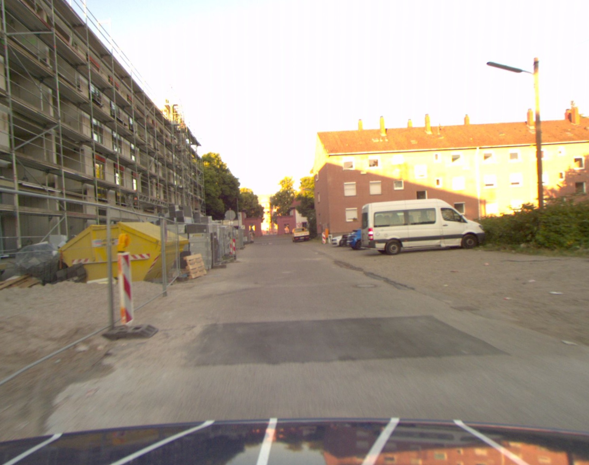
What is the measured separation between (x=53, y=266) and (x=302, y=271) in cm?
843

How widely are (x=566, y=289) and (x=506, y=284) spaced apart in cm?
121

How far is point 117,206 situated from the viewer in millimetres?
23421

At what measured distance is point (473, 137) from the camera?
42.0 meters

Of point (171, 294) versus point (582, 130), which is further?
point (582, 130)

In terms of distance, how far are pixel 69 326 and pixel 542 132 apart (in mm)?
50460

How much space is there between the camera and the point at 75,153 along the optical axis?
19356 mm

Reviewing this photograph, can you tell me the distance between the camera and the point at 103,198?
21.4 meters

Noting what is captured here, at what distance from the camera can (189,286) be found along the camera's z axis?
36.9 feet

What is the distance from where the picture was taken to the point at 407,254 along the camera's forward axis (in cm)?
1699

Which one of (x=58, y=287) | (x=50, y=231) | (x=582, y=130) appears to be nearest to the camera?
(x=58, y=287)

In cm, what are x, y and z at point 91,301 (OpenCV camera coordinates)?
(-529, 179, 900)

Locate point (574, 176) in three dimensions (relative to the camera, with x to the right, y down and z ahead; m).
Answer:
(30.82, -6.14, 41.86)

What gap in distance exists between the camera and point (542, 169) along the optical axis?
41.6 meters

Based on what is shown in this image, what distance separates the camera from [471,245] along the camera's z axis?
18.5 m

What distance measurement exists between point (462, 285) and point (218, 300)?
19.8 feet

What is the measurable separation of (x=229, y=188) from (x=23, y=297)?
5964cm

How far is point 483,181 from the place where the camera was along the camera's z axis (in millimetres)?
41140

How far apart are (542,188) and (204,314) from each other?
149ft

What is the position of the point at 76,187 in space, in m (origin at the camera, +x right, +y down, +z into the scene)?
(-12.25, -2.49, 19.42)

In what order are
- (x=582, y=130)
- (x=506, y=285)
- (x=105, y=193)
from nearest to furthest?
(x=506, y=285) → (x=105, y=193) → (x=582, y=130)

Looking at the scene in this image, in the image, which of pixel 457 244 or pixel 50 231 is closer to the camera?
pixel 50 231

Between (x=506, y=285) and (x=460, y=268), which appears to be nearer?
(x=506, y=285)
